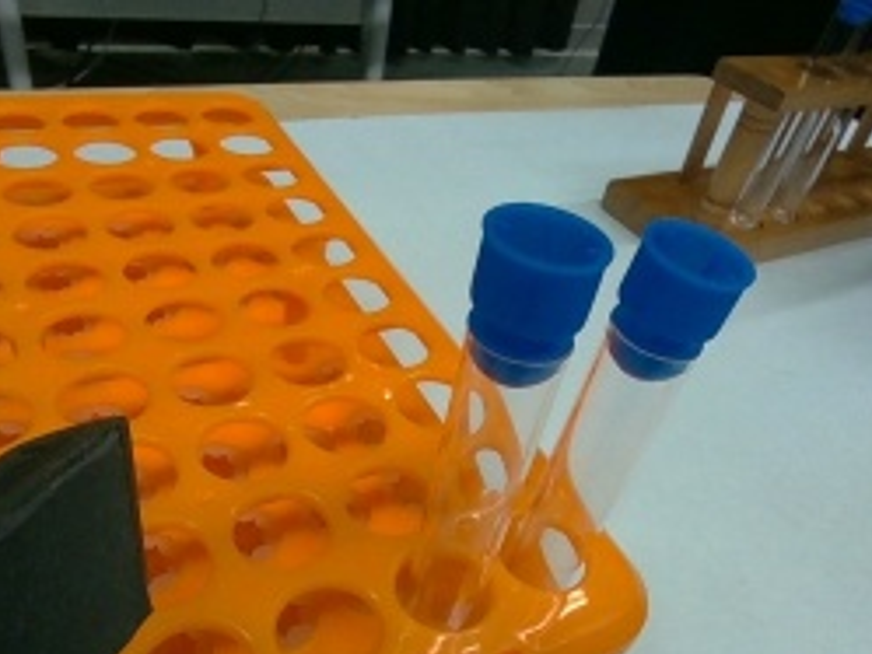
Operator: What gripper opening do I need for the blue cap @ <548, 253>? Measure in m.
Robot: 0.014 metres
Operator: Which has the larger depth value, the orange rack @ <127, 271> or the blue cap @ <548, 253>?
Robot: the orange rack
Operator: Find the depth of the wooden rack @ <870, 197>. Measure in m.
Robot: 0.424 metres
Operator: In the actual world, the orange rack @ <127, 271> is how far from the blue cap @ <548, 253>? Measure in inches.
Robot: 5.6 inches
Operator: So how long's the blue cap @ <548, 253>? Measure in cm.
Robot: 2.3 centimetres
